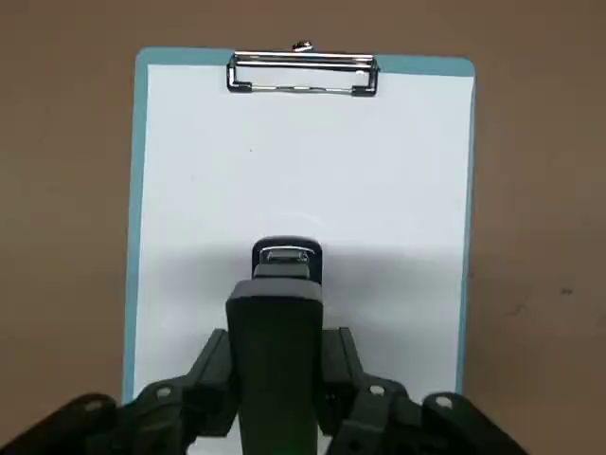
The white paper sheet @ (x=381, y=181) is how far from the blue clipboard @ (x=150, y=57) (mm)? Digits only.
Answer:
171
